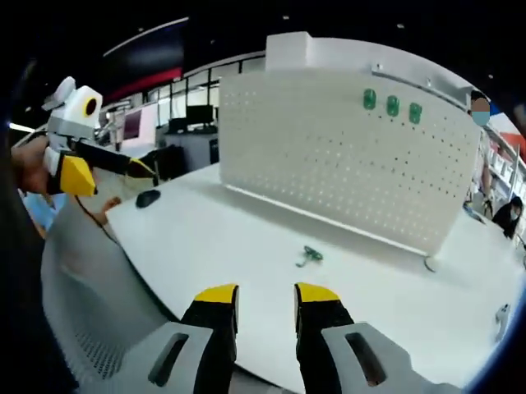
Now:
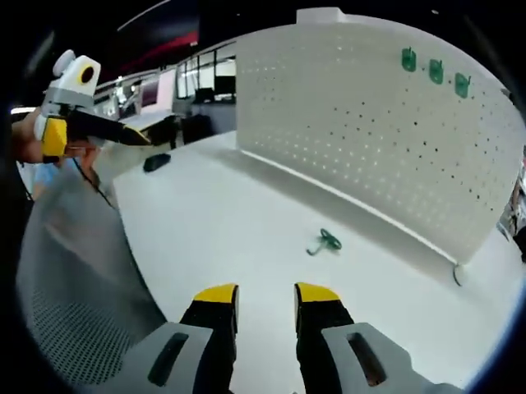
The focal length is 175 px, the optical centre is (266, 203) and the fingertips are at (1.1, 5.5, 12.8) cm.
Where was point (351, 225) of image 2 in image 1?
[330, 241]
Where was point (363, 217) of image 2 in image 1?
[338, 233]
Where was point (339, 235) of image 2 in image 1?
[320, 249]
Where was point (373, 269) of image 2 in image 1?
[352, 272]
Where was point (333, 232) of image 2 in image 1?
[315, 247]
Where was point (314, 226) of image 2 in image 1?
[297, 244]
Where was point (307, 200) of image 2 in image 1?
[289, 225]
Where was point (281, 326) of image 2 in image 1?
[276, 330]
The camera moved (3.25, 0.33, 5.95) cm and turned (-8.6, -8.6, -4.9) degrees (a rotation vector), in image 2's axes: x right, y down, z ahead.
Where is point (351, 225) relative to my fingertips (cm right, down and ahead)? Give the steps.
Same point in image 1: (330, 241)
Lens distortion: small
Without the rotation = (330, 241) rotated by (8.6, 8.6, 4.9) degrees = (357, 222)
Shift in x = 357 - 351 = 6 px, too small to triangulate
Depth by eye: about 28.9 cm
Right of the camera: about 15.5 cm
Down from the camera: about 4.0 cm
Offset = (right, down, depth) - fingertips = (15.5, 4.0, 28.9) - (1.1, 5.5, 12.8) = (14.4, -1.5, 16.1) cm
If I closed now, would that point be between the fingertips? no
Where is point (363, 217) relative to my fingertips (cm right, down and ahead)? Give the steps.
Same point in image 1: (338, 233)
Lens distortion: too large to triangulate
Depth by eye: about 30.7 cm
Right of the camera: about 19.3 cm
Down from the camera: about 2.9 cm
Offset = (right, down, depth) - fingertips = (19.3, 2.9, 30.7) - (1.1, 5.5, 12.8) = (18.2, -2.6, 17.9) cm
If I closed now, would that point be between the fingertips? no
